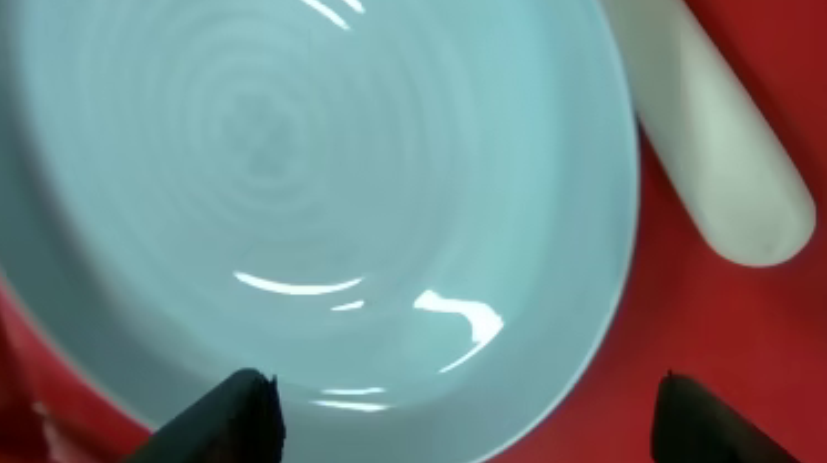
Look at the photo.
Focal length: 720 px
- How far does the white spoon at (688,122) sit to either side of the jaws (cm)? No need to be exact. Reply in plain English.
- The side-to-side move that centers the gripper on the white spoon at (688,122) is 4 cm to the right.
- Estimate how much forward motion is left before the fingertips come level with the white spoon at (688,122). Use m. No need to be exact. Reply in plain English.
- The axial distance from the jaws to the white spoon at (688,122) is 0.06 m.
